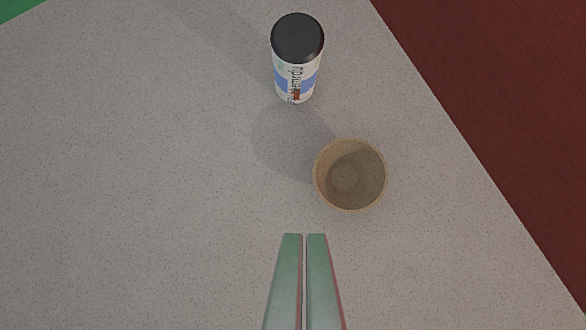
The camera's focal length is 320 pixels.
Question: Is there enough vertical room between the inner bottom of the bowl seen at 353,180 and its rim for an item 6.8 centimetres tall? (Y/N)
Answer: N

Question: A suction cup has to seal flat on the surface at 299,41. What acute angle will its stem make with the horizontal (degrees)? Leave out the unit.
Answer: 90

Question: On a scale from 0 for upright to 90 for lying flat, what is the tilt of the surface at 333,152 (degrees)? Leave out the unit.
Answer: 30

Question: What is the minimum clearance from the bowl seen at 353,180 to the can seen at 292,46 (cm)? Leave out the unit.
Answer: 7.0

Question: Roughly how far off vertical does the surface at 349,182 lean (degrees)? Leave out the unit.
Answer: 89

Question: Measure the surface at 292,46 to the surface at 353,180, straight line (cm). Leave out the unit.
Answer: 19.6

